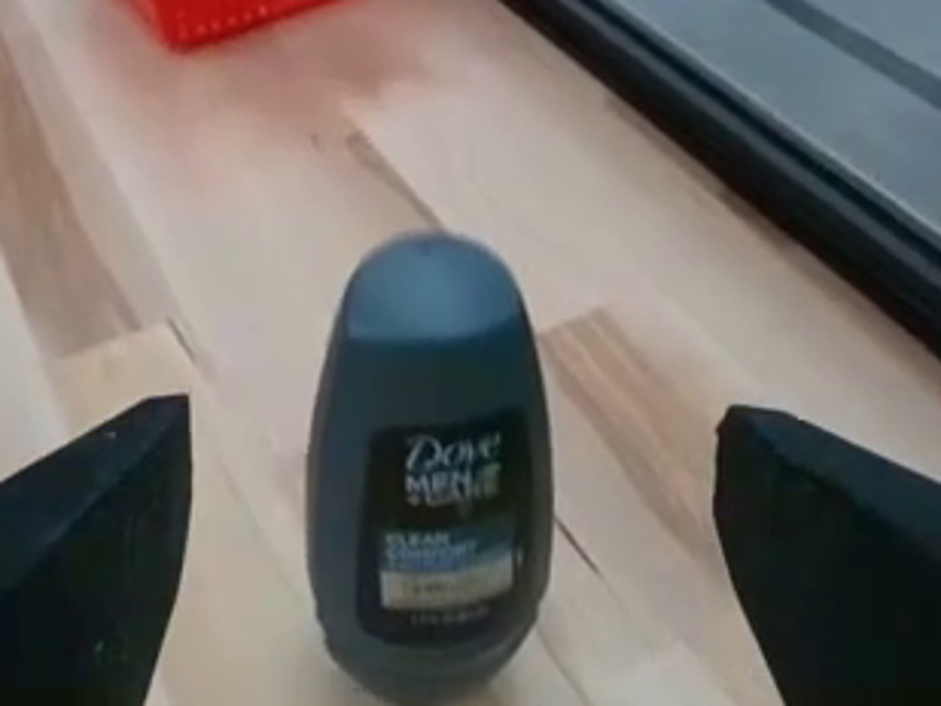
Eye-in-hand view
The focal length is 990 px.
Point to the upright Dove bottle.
427,464
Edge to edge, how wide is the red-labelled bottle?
Not visible
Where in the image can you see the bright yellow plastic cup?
Not in this picture
